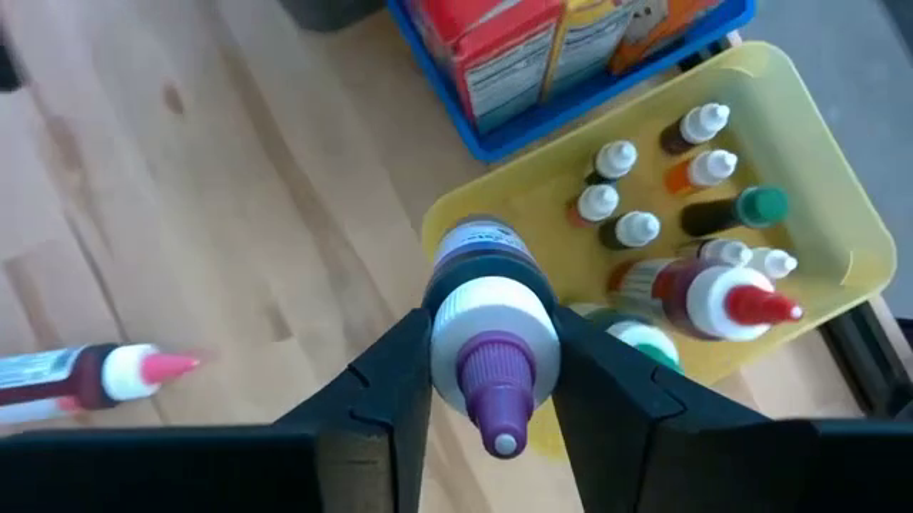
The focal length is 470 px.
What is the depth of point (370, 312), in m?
0.266
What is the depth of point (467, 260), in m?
0.105
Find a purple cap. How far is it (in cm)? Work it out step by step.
Position in the image: (495, 368)
Opposite edges: (464, 394), (531, 394)
Apparent size = 531 - 464 = 67 px
Real size ≈ 1.1 cm
Distance from the camera = focal length · real size / apparent size = 470 · 1.1 / 67 = 7.7 cm
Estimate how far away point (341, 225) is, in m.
0.268
